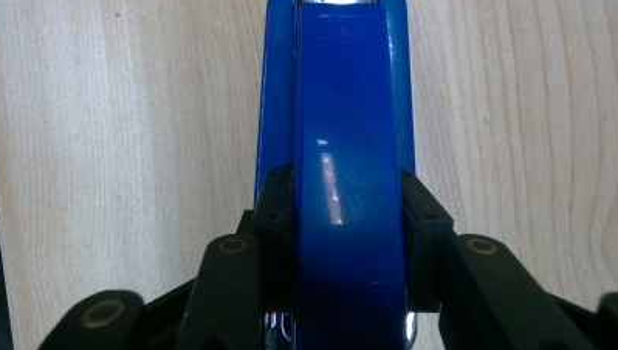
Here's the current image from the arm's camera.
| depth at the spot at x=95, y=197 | 12.9cm |
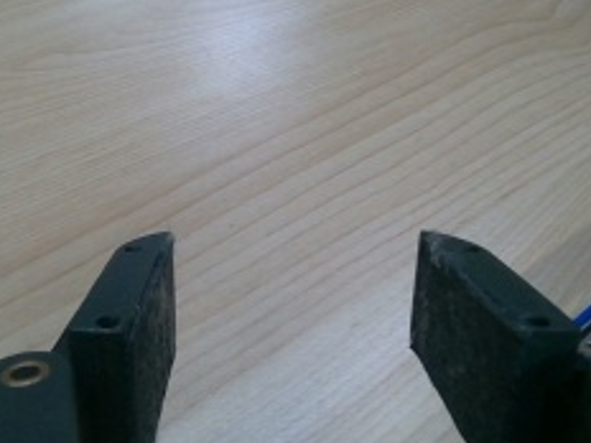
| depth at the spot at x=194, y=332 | 17.0cm |
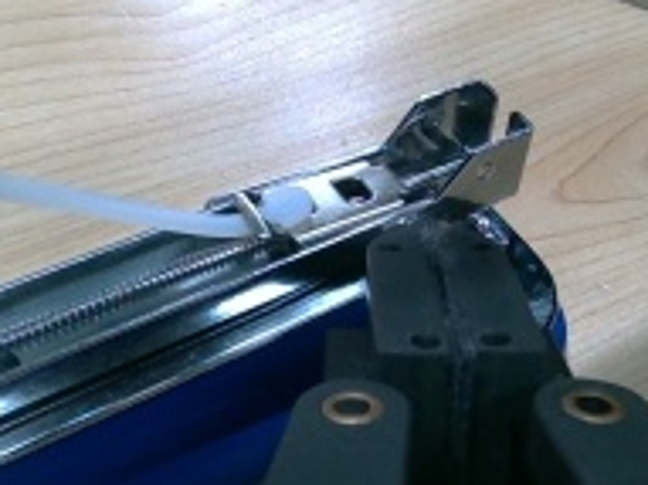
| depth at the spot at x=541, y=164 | 17.2cm |
